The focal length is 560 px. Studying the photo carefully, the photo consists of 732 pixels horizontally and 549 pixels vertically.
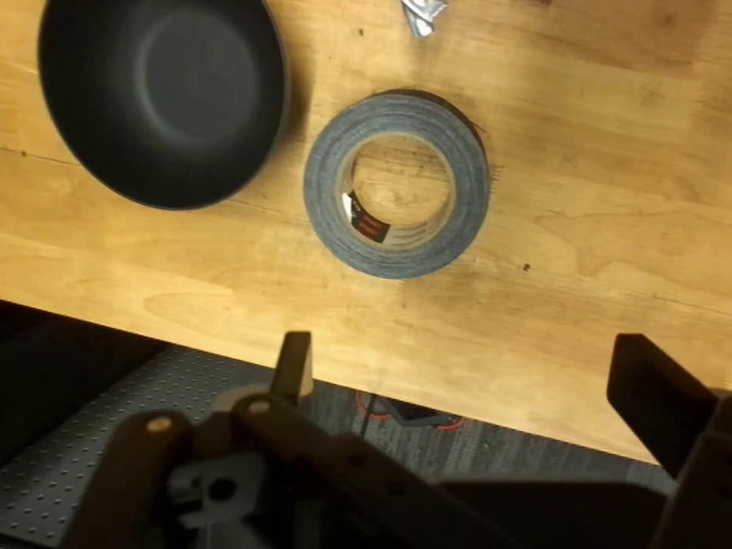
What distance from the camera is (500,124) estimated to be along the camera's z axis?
1.311 ft

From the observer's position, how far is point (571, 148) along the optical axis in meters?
0.398

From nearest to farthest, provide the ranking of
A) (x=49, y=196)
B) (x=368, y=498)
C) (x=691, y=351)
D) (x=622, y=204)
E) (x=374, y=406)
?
(x=368, y=498), (x=622, y=204), (x=691, y=351), (x=49, y=196), (x=374, y=406)

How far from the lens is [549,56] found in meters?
0.378

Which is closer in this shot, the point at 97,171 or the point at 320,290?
the point at 97,171

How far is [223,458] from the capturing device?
0.355 feet

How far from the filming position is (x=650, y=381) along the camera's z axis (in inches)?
5.52

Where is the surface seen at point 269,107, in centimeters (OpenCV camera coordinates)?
(-7.0, -12.1, 40.6)

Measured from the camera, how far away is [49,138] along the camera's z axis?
1.513 ft

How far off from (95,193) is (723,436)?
0.484 m

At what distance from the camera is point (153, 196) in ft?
1.307

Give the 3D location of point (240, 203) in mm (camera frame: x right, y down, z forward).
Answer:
(-102, -58, 455)

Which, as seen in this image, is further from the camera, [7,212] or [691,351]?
[7,212]

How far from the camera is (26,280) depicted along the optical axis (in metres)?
0.520

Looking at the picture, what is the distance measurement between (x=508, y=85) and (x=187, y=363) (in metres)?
0.932

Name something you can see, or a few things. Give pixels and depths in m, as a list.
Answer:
- black bowl (158,98): 0.425 m

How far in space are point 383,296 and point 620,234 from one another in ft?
0.613

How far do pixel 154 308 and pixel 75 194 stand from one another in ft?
0.390
